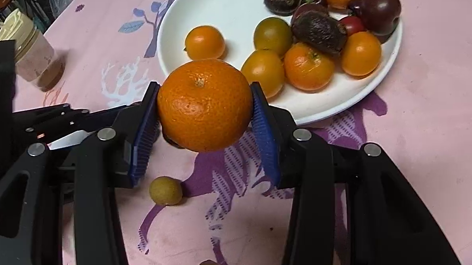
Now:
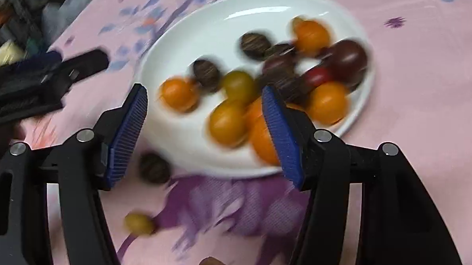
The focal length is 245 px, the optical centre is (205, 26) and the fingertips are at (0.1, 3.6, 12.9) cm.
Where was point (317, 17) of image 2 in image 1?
out of view
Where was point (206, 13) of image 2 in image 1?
out of view
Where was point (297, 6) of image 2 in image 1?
out of view
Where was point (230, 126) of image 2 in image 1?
[266, 76]
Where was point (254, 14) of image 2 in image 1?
out of view
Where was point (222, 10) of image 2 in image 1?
out of view
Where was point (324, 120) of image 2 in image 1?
[358, 71]
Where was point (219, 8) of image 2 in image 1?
out of view
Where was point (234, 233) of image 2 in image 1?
[273, 194]
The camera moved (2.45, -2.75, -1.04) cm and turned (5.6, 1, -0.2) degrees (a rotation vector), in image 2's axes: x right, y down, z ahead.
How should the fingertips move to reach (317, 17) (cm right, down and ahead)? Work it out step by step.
In image 1: out of view, so can't triangulate
Depth by eye ≈ 27.9 cm
Right of the camera ≈ 13.7 cm
Down from the camera ≈ -1.2 cm
Offset = (right, down, depth) - fingertips = (13.7, -1.2, 27.9) - (0.1, 3.6, 12.9) = (13.6, -4.8, 15.0) cm
Is that point where the fingertips would close? no
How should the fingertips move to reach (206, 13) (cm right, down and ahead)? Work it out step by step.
In image 1: out of view, so can't triangulate
Depth by eye ≈ 35.3 cm
Right of the camera = (x - centre x) × depth / focal length = (206 - 205) × 35.3 / 245 = 0.1 cm
Down from the camera = (y - centre y) × depth / focal length = (13 - 26) × 35.3 / 245 = -1.9 cm
Offset = (right, down, depth) - fingertips = (0.1, -1.9, 35.3) - (0.1, 3.6, 12.9) = (0.0, -5.5, 22.4) cm
Is that point where the fingertips would close? no
